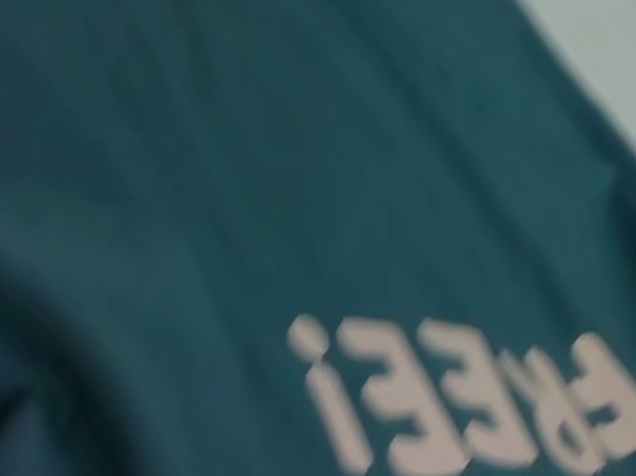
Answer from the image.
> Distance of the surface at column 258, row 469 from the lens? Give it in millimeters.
approx. 269 mm
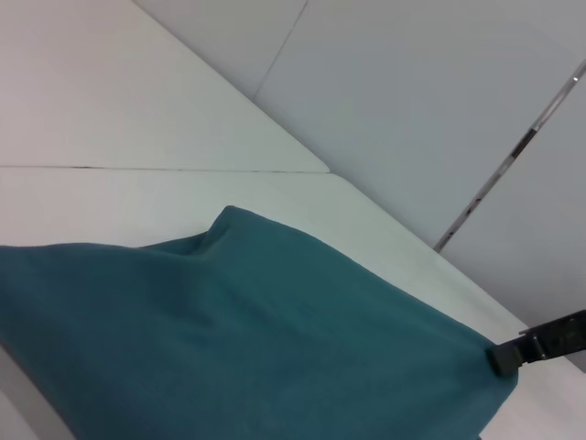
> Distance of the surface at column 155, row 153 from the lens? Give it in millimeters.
approx. 533 mm
